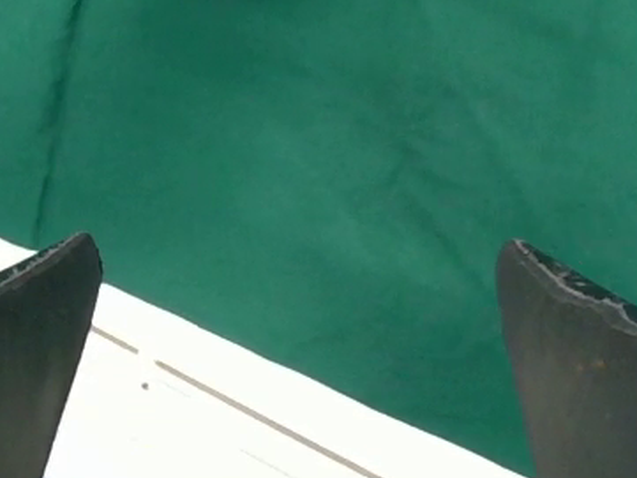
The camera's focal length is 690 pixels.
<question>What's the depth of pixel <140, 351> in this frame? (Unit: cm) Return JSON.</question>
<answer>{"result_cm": 34.2}</answer>
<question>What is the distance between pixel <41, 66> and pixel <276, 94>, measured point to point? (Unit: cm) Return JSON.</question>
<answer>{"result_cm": 13.1}</answer>
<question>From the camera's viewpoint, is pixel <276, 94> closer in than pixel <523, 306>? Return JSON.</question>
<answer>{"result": false}</answer>
